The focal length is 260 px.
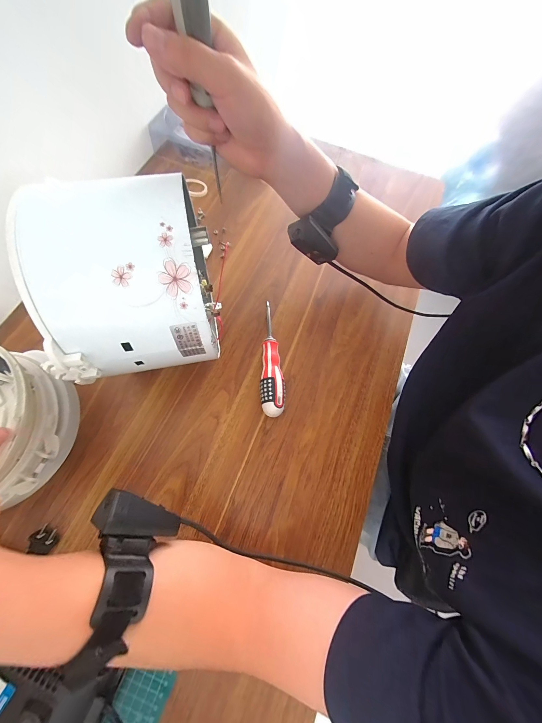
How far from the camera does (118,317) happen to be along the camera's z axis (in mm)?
231

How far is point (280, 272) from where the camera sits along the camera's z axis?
18.30 inches

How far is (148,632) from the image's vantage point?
0.188 metres

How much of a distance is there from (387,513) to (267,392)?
0.280m

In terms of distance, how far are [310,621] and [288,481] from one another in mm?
152

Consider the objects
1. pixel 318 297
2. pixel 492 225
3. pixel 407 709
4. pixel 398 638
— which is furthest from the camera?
pixel 318 297

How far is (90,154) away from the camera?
0.499m

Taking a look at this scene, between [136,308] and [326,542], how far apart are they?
0.349 metres

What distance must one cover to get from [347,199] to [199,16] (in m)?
0.194

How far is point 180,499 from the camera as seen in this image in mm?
336

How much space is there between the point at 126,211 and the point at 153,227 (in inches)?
1.09

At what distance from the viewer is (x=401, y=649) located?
0.595 ft

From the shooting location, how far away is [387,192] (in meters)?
0.563

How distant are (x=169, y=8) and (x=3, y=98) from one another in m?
0.426

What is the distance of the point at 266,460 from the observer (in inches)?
14.13

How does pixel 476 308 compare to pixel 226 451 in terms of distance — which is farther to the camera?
pixel 226 451

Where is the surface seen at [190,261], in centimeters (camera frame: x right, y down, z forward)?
(-7.0, -8.8, 22.6)

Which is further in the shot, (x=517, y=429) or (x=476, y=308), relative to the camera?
(x=476, y=308)

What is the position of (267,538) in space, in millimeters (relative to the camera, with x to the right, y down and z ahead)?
(-4, 223, 326)

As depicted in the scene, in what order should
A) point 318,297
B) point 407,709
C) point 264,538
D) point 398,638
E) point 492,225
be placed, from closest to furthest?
point 407,709
point 398,638
point 492,225
point 264,538
point 318,297

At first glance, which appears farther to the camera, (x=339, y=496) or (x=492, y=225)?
(x=339, y=496)

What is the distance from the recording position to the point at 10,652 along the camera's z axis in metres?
0.153

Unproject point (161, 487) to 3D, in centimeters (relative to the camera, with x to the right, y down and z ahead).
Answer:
(-14.4, 16.6, 34.1)
